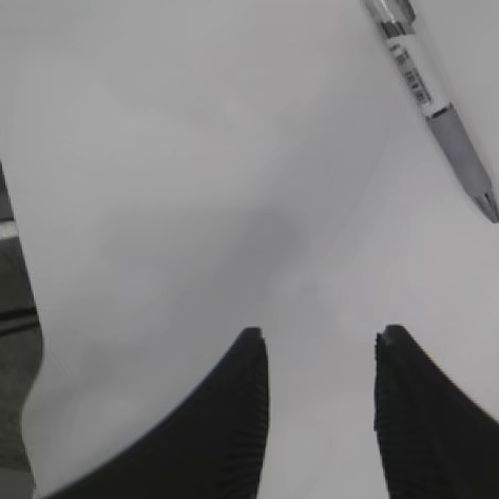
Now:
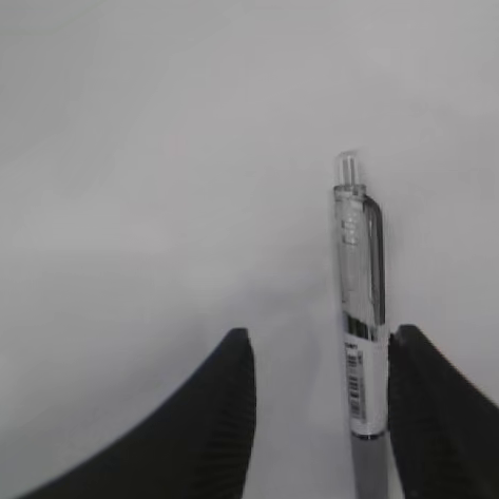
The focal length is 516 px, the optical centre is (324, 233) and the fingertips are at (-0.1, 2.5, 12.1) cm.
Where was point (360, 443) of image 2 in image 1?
[434, 122]
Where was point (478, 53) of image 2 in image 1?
out of view
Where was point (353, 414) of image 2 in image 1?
[420, 100]
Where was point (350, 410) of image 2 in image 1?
[416, 100]
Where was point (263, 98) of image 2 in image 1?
out of view
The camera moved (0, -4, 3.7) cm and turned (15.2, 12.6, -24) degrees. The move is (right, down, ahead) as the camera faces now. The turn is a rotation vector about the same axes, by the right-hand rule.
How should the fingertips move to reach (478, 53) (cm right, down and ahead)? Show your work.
Match in image 1: out of view, so can't triangulate
Depth by eye ≈ 18.4 cm
Right of the camera = (x − centre x) × depth / focal length = (478 − 324) × 18.4 / 516 = 5.5 cm
Down from the camera = (y − centre y) × depth / focal length = (53 − 233) × 18.4 / 516 = -6.4 cm
From the fingertips = (right, down, depth) − fingertips = (5.5, -6.4, 18.4) − (-0.1, 2.5, 12.1) = (5.6, -8.9, 6.3) cm
If I closed now, would that point be between the fingertips? no
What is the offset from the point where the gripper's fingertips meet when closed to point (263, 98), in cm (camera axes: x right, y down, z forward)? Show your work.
Match in image 1: out of view, so can't triangulate
Depth by eye ≈ 18.2 cm
Right of the camera = (x − centre x) × depth / focal length = (263 − 324) × 18.2 / 516 = -2.2 cm
Down from the camera = (y − centre y) × depth / focal length = (98 − 233) × 18.2 / 516 = -4.8 cm
From the fingertips = (right, down, depth) − fingertips = (-2.2, -4.8, 18.2) − (-0.1, 2.5, 12.1) = (-2.1, -7.3, 6.1) cm
If I closed now, would that point be between the fingertips? no
